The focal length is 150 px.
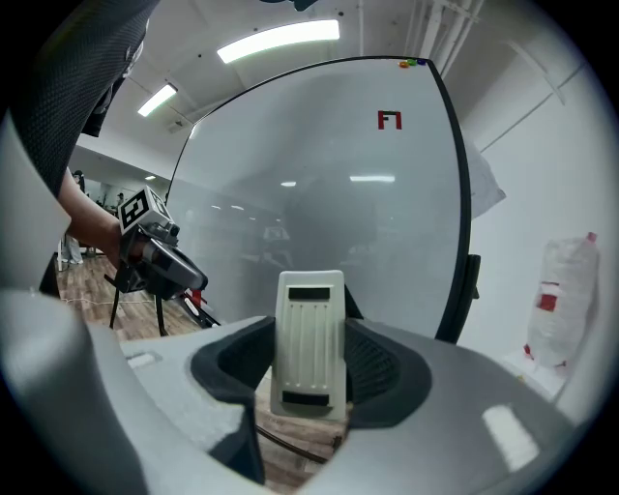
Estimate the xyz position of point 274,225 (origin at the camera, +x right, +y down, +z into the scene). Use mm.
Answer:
(-79, -43, 310)

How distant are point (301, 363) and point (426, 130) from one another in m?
0.405

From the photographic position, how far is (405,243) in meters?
0.213

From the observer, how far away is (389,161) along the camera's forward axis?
226 millimetres

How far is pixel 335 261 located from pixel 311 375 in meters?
0.191

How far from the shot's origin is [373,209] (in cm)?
23.5

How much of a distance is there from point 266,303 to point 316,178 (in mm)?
289

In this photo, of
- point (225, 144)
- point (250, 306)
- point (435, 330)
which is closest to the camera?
point (435, 330)

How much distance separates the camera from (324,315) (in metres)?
0.097

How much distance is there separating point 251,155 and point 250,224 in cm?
20.7

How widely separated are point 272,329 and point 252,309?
0.276 meters

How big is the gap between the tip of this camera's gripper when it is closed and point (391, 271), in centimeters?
17.9

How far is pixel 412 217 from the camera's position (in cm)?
21.0

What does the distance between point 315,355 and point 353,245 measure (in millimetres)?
190

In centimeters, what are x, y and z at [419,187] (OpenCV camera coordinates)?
(18.6, -10.0, 20.6)

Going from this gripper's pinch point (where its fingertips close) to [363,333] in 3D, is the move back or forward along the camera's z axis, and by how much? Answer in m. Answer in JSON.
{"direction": "back", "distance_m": 0.035}

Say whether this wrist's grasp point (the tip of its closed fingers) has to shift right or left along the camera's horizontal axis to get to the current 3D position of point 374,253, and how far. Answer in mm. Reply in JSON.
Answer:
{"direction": "right", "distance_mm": 114}

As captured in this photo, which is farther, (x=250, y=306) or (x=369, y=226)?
(x=250, y=306)

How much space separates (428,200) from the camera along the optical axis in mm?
199

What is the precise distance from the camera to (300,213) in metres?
0.287

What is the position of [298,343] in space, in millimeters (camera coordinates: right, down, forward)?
(-8, 68, 90)

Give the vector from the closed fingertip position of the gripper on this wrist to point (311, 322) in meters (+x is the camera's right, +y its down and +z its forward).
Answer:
(0.008, 0.001, -0.011)

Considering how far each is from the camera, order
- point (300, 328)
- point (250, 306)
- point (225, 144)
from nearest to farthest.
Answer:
point (300, 328) → point (250, 306) → point (225, 144)

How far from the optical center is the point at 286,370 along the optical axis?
0.266 feet

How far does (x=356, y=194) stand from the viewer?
24.7 centimetres

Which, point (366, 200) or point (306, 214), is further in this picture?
point (306, 214)
